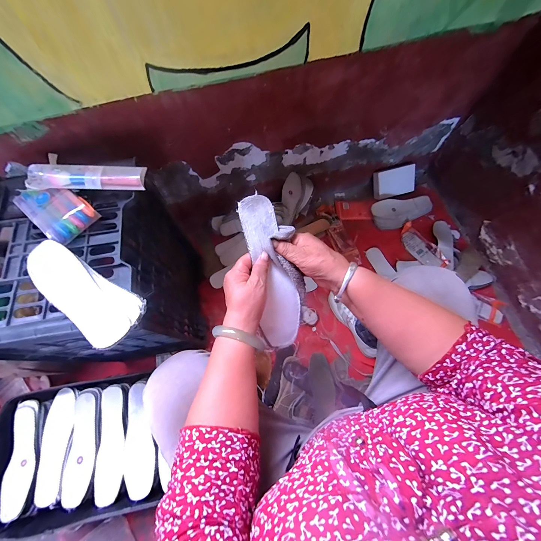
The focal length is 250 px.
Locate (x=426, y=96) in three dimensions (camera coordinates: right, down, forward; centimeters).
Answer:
(46.0, -51.0, 73.0)

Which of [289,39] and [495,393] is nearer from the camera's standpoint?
[495,393]

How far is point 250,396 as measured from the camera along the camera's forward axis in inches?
12.25

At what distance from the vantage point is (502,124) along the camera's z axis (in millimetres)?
737

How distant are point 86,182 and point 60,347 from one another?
0.319 meters

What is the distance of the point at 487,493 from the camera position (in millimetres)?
174

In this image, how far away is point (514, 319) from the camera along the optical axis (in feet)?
2.684

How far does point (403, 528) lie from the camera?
176 millimetres

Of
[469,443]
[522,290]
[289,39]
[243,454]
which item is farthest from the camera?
[522,290]

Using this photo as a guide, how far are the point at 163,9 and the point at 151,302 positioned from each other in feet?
1.642

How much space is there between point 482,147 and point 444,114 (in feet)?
0.533

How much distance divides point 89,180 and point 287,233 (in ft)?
1.218

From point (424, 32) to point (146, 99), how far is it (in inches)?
25.20

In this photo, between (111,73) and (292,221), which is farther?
(292,221)

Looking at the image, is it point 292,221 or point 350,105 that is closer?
point 350,105

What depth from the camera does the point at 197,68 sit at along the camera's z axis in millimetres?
490

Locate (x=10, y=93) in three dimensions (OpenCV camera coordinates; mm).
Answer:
(-472, -322, 451)

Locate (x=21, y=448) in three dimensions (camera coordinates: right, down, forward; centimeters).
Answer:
(-59.8, 42.7, 59.6)

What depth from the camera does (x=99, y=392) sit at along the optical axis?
0.627 meters

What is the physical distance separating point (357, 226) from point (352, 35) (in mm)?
562

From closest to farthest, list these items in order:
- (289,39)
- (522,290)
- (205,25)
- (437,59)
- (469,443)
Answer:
(469,443), (205,25), (289,39), (437,59), (522,290)

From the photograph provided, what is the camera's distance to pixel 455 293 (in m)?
0.374

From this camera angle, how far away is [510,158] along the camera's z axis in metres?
0.734
